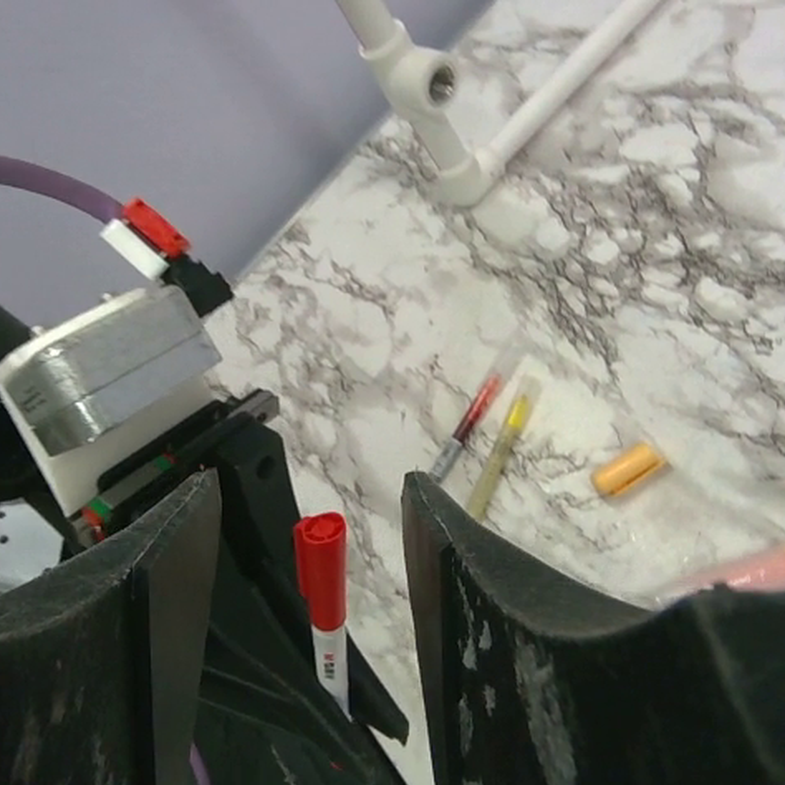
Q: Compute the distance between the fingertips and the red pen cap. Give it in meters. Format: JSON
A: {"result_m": 0.026}
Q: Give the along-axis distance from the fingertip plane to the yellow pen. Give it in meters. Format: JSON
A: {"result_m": 0.211}
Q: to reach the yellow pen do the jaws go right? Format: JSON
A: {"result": true}
